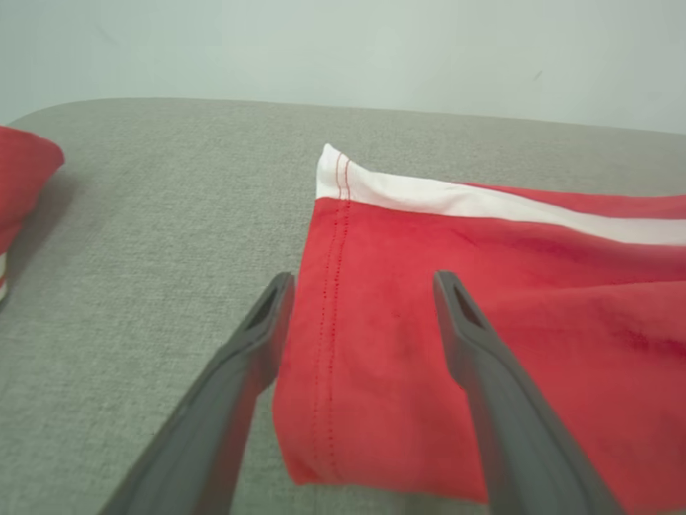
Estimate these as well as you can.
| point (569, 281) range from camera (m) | 0.160 |
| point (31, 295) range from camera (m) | 0.165 |
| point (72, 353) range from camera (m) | 0.144 |
